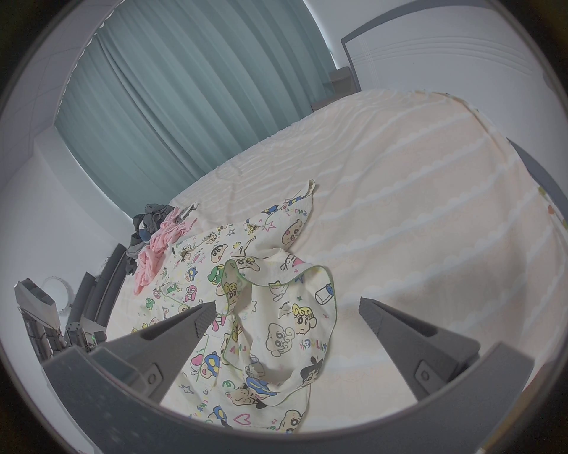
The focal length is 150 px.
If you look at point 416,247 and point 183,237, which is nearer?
point 416,247

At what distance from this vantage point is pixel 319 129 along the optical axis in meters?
0.57

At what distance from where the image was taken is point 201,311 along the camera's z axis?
0.07 m

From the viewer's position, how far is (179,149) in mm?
1269

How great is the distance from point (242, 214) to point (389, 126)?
1.460 feet

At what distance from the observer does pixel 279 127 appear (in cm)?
125.3

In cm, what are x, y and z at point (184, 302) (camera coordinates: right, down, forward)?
(-23.4, 17.9, 29.9)

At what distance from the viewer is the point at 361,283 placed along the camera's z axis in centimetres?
18.7

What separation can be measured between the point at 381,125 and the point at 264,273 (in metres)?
0.41

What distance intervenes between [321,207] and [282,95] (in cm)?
130.2

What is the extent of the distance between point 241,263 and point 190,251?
1.147 feet

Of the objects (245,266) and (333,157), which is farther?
(333,157)

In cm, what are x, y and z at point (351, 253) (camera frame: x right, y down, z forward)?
(10.2, 4.1, 21.9)

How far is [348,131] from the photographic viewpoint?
0.40 meters

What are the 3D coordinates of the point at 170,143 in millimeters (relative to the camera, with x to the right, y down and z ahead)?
(-1134, -830, 1195)

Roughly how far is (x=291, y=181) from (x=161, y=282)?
554 mm

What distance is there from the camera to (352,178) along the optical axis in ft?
0.98

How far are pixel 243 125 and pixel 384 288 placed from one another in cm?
151.8

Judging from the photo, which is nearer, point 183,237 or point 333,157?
point 333,157

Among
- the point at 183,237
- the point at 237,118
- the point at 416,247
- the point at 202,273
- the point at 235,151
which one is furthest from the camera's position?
the point at 235,151

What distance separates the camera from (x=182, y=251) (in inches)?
18.10

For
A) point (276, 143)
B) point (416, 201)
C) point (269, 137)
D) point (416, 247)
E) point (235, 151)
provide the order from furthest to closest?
point (235, 151) → point (269, 137) → point (276, 143) → point (416, 201) → point (416, 247)

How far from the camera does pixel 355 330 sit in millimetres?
154
